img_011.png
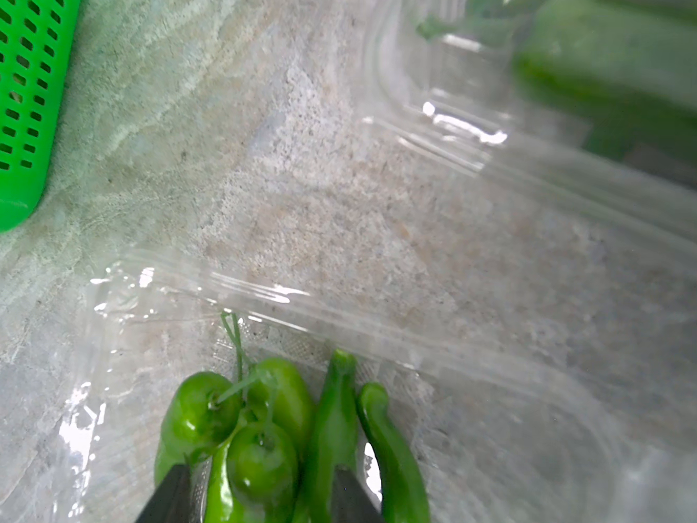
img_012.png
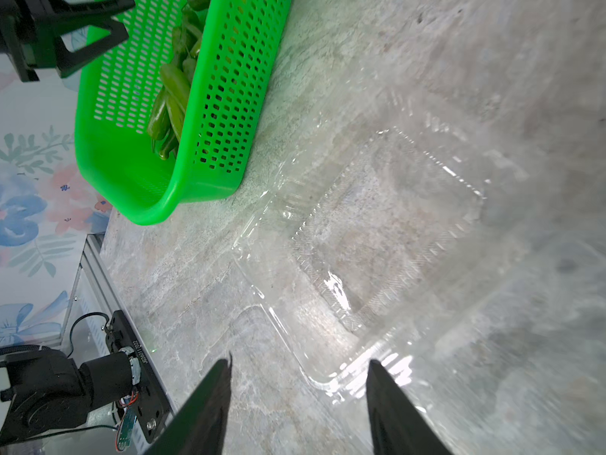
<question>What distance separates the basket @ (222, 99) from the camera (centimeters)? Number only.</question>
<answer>22.2</answer>
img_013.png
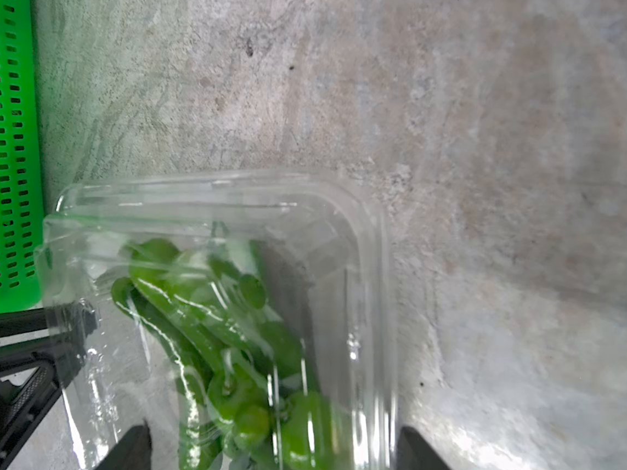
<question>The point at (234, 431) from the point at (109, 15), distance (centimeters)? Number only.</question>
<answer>21.4</answer>
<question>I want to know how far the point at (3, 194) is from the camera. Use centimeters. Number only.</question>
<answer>22.5</answer>
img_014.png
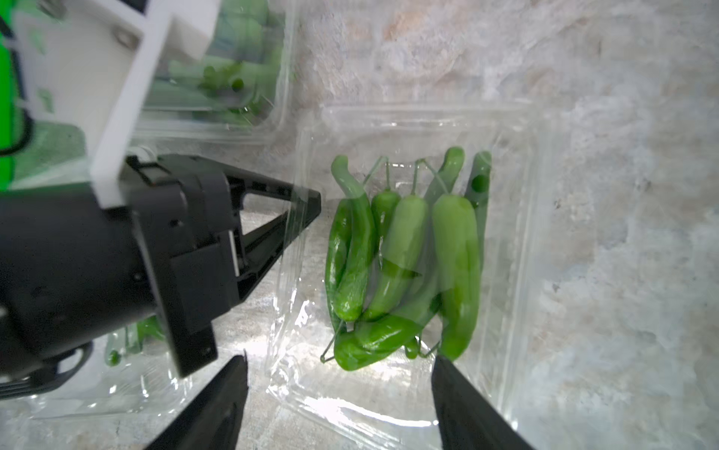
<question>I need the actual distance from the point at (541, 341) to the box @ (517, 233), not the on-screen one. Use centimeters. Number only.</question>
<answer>7.2</answer>
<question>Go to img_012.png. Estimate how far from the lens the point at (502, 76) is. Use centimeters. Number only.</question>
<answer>16.7</answer>
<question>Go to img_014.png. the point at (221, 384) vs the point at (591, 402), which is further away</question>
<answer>point at (591, 402)</answer>
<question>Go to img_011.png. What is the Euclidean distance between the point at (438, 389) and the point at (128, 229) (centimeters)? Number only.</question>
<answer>15.3</answer>
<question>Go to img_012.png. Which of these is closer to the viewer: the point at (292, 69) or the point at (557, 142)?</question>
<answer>point at (557, 142)</answer>
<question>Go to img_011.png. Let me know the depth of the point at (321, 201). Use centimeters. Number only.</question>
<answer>14.6</answer>
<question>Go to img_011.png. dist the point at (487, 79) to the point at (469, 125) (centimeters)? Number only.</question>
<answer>1.6</answer>
